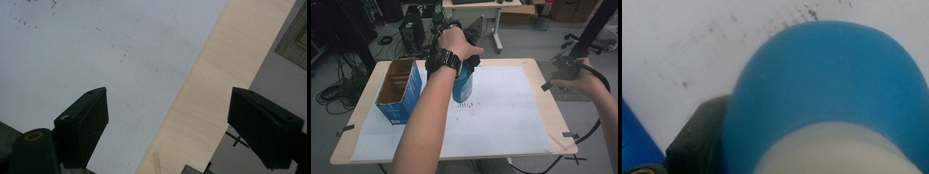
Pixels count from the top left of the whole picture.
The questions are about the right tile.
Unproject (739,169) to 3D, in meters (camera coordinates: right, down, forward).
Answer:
(-0.009, 0.021, 0.078)

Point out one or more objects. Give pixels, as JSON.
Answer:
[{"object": "bottle", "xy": [830, 90]}]

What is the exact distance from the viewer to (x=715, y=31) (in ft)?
1.22

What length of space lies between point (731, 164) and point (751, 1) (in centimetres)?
30.9

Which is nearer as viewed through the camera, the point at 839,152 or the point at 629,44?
the point at 839,152

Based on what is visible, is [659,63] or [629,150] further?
[659,63]

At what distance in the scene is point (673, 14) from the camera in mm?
372

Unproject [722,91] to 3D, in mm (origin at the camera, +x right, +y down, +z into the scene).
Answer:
(-66, 6, 382)

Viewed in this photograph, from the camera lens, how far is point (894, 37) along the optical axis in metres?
0.36

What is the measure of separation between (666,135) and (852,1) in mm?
285

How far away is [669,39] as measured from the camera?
1.237 feet

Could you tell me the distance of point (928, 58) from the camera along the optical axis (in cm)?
35.9

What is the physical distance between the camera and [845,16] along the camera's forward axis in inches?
14.15

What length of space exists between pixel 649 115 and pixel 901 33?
0.33m

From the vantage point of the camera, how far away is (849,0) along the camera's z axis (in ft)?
1.17

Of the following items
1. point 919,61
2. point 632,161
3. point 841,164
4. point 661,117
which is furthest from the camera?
point 661,117

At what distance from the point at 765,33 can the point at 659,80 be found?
0.483 feet

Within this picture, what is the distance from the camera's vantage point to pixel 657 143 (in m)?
0.40
